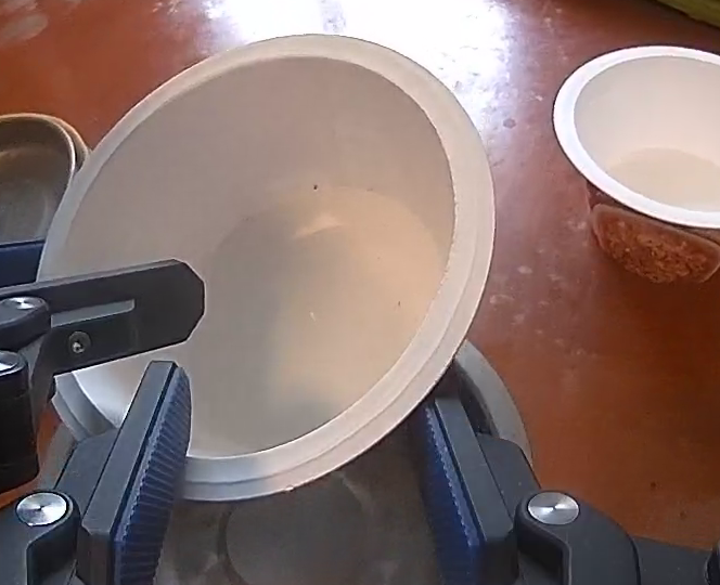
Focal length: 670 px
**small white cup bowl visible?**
Yep.

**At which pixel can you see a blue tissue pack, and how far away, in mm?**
There isn't a blue tissue pack in this view.

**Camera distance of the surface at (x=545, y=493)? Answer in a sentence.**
Measured from the camera, the surface at (x=545, y=493) is 86 mm away.

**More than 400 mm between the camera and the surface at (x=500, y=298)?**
Nope.

